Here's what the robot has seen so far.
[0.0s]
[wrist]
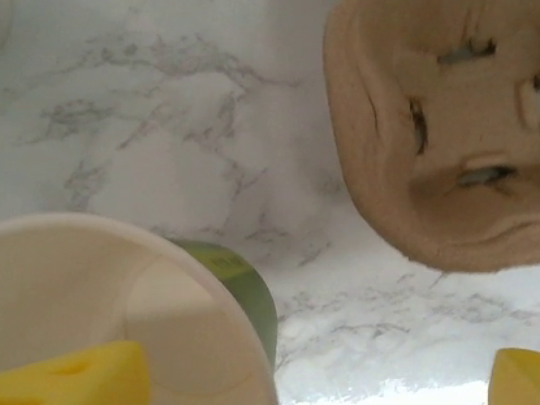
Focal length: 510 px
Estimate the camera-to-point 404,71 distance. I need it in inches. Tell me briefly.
The depth is 7.4 inches.
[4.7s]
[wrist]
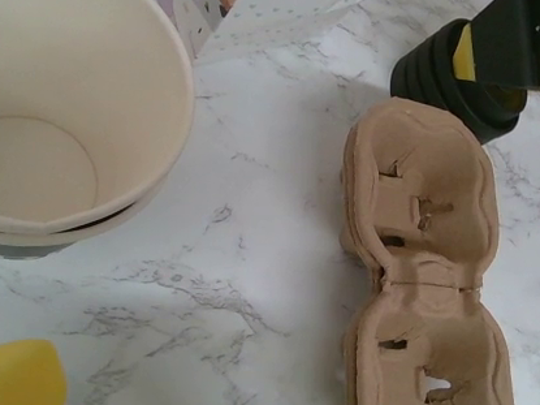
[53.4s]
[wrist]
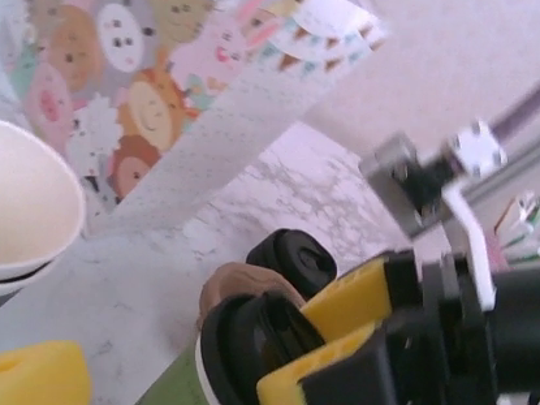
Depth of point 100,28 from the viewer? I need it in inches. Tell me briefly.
About 14.8 inches.
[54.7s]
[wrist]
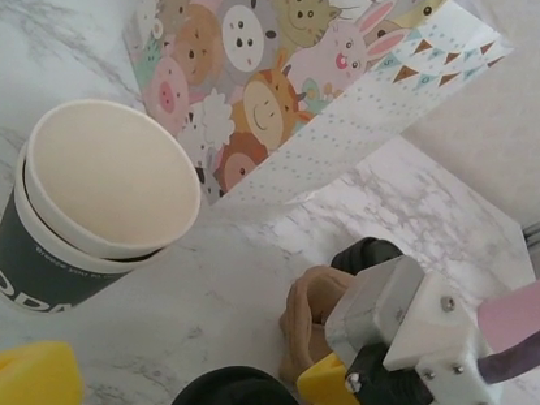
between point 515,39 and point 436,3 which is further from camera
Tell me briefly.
It would be point 515,39.
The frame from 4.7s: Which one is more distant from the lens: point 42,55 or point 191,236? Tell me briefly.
I think point 191,236.
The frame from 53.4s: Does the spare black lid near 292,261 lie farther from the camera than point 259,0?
Yes.
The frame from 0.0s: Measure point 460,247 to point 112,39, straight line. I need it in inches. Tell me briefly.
Estimated: 6.5 inches.
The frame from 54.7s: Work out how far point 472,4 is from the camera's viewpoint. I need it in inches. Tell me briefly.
Looks like 14.1 inches.
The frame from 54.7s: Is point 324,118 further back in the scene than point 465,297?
No.
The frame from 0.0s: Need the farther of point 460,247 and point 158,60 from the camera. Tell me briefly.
Point 158,60 is the farther one.
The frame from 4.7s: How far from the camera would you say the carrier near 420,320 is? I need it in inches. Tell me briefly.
Depth: 10.8 inches.
